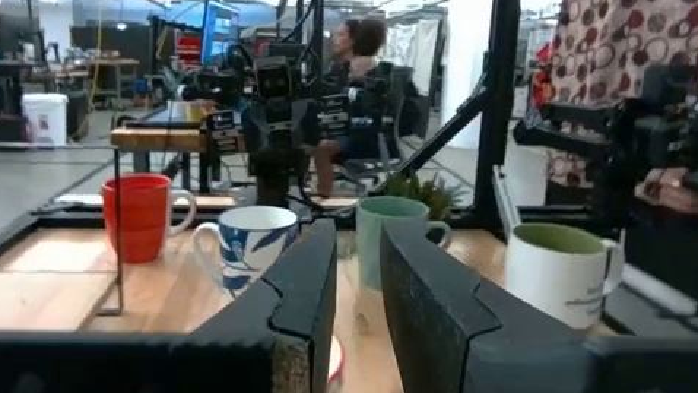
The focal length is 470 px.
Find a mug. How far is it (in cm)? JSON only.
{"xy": [565, 265], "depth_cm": 47.0}
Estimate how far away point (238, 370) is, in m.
0.035
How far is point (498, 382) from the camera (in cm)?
5.3
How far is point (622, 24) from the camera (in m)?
2.573
